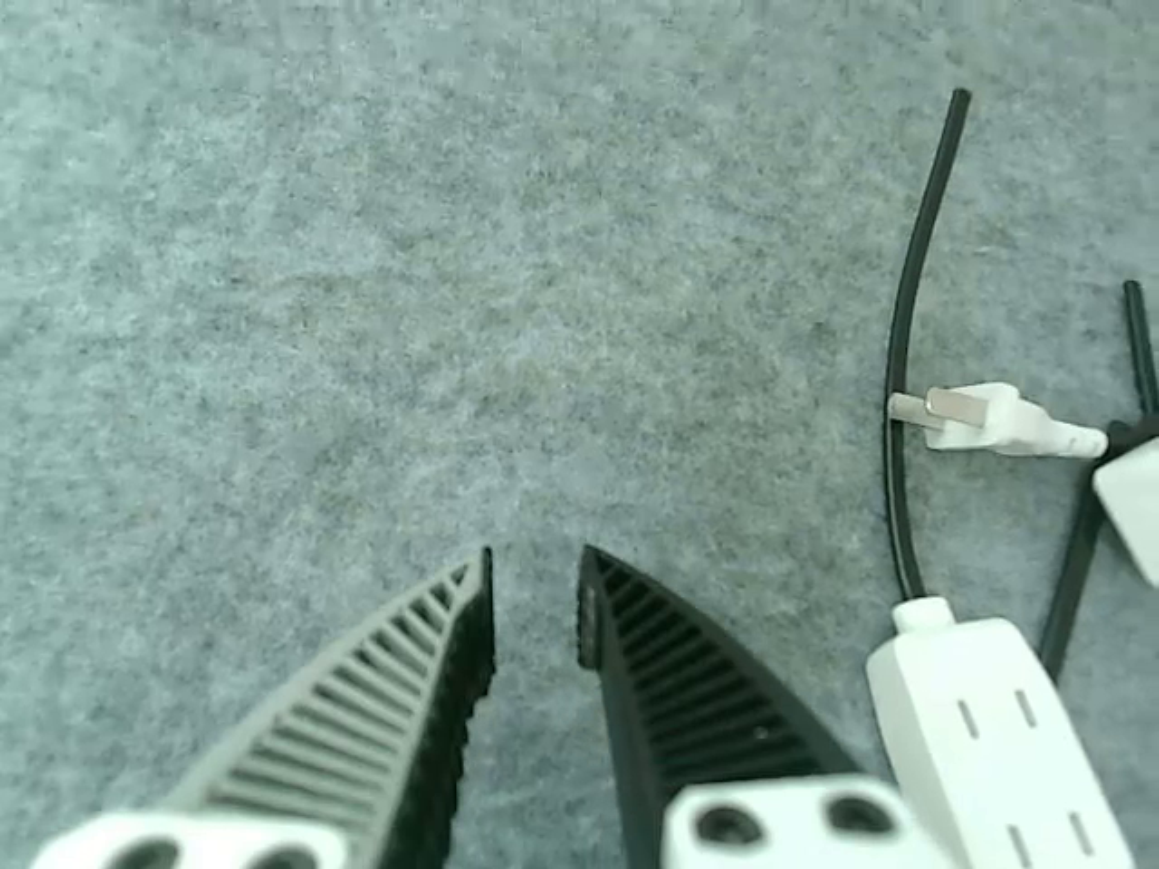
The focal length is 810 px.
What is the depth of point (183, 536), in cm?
16.4
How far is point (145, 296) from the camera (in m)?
0.184
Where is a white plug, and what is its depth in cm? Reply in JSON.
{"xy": [991, 417], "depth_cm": 18.6}
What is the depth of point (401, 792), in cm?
8.0
